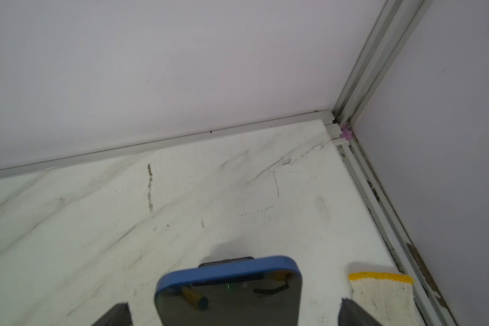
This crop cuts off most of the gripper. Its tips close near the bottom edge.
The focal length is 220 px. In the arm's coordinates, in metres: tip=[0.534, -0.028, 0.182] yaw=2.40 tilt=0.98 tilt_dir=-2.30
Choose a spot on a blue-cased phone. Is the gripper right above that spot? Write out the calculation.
Blue-cased phone: at (227, 322)
Where the gripper would land: (229, 312)
Offset right in the picture ≈ -0.002 m
Offset up in the picture ≈ -0.004 m
Picture right, in the arm's axes = (cos(yaw), sin(yaw)) = (cos(2.40), sin(2.40)) = (-0.737, 0.675)
Picture up, in the arm's axes = (-sin(yaw), cos(yaw)) = (-0.675, -0.737)
Move = offset right × picture right + offset up × picture up = -0.002 × (-0.737, 0.675) + (-0.004) × (-0.675, -0.737) = (0.004, 0.002) m
Goal = tip + move = (0.534, -0.028) + (0.004, 0.002) = (0.538, -0.026) m
Distance to move = √(0.004² + 0.002²) = 0.004 m
Lined up (within 0.02 m)? 0.004 < 0.02, so yes
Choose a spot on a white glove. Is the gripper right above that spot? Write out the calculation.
White glove: at (385, 302)
Where the gripper would land: (229, 312)
Offset right in the picture ≈ 0.161 m
Offset up in the picture ≈ 0.009 m
Picture right, in the arm's axes = (cos(yaw), sin(yaw)) = (cos(2.40), sin(2.40)) = (-0.737, 0.675)
Picture up, in the arm's axes = (-sin(yaw), cos(yaw)) = (-0.675, -0.737)
Move = offset right × picture right + offset up × picture up = 0.161 × (-0.737, 0.675) + 0.009 × (-0.675, -0.737) = (-0.125, 0.102) m
Goal = tip + move = (0.534, -0.028) + (-0.125, 0.102) = (0.409, 0.074) m
Distance to move = √((-0.125)² + 0.102²) = 0.161 m
Lined up (within 0.02 m)? 0.161 ≥ 0.02, so no
